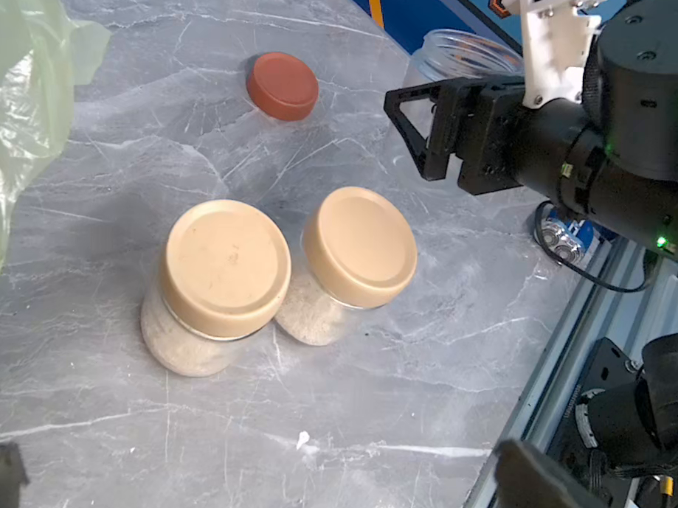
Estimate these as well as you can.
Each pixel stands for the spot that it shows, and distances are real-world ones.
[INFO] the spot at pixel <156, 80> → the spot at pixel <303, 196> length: 7.5 inches.
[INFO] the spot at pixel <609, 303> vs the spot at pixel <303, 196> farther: The spot at pixel <609, 303>.
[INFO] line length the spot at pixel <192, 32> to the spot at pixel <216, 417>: 15.4 inches.
